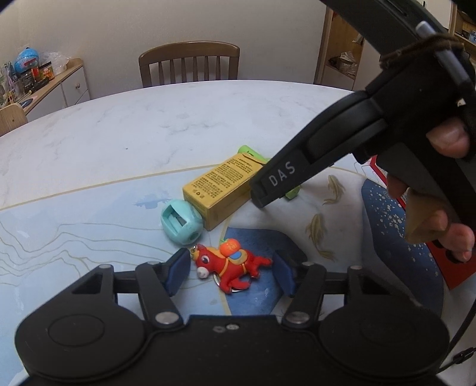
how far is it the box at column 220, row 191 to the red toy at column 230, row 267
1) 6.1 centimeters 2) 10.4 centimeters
1) 6.1 centimeters
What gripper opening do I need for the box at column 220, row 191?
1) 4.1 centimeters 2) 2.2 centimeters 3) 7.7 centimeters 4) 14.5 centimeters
1) 4.1 centimeters
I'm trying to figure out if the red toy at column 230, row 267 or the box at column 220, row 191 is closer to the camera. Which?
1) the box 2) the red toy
2) the red toy
